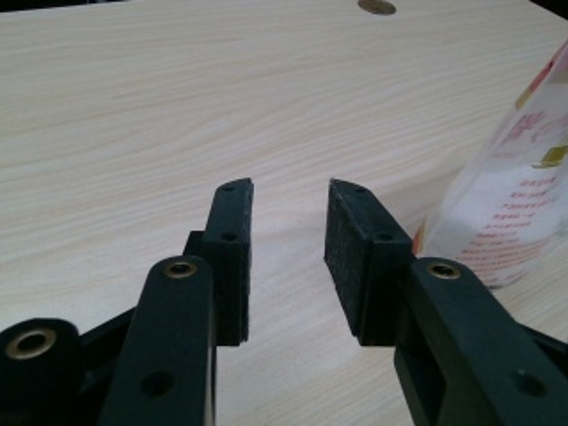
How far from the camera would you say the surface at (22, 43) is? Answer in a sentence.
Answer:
The distance between the lens and the surface at (22, 43) is 334mm.
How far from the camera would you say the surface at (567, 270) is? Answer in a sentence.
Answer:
The distance between the lens and the surface at (567, 270) is 259mm.
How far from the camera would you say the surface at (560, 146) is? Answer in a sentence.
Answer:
The distance between the lens and the surface at (560, 146) is 126mm.
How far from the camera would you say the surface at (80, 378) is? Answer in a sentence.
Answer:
The distance between the lens and the surface at (80, 378) is 60mm.
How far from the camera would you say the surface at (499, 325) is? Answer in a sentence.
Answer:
The distance between the lens and the surface at (499, 325) is 62mm.
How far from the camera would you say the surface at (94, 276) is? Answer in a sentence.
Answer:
The distance between the lens and the surface at (94, 276) is 207mm.
